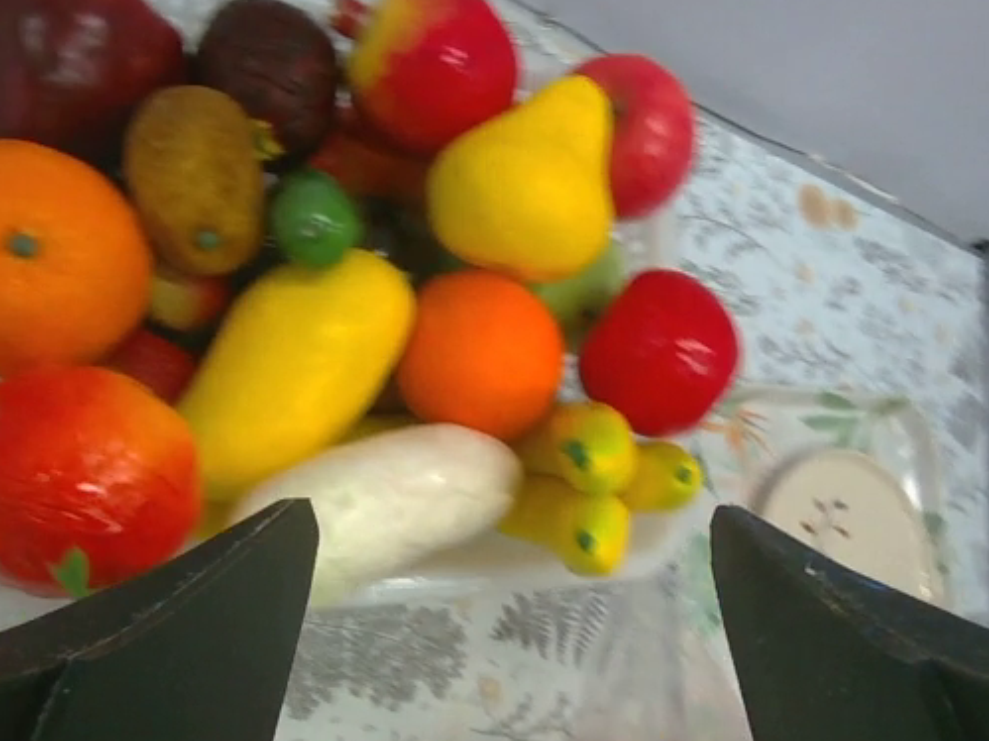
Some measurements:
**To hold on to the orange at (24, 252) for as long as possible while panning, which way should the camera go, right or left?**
left

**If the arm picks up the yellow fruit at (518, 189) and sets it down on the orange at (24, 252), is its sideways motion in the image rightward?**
no

